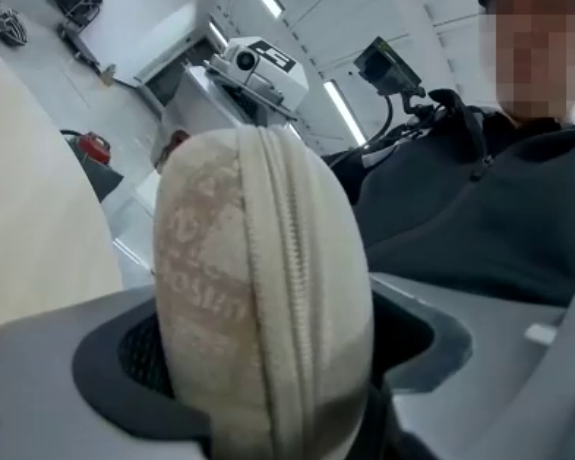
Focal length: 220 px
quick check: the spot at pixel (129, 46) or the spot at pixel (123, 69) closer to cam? spot at pixel (129, 46)
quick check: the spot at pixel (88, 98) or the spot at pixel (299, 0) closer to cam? spot at pixel (299, 0)
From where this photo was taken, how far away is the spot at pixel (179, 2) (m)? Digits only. 2.42
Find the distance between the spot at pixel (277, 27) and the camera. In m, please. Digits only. 2.36
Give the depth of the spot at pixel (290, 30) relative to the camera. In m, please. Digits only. 2.37
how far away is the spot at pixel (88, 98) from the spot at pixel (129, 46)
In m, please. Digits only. 1.53
